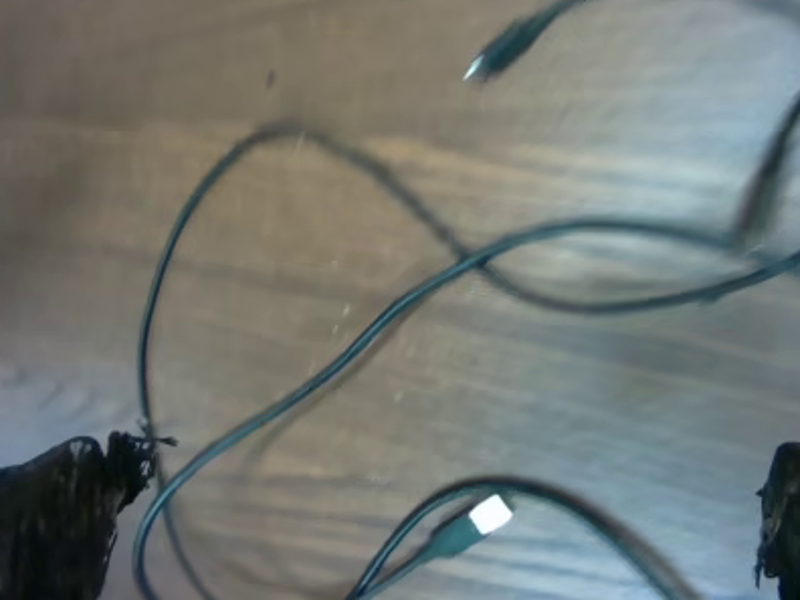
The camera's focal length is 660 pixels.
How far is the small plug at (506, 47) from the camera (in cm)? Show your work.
True span ≈ 3.9 cm
Opposite edges: (468, 80), (539, 20)
Span in pixels = √((539 − 468)² + (80 − 20)²) = 93 px
Distance from the camera = focal length × true span / span in pixels = 660 × 3.9 / 93 = 27.7 cm
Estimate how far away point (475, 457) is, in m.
0.294
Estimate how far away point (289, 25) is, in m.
0.332
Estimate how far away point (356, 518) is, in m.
0.320
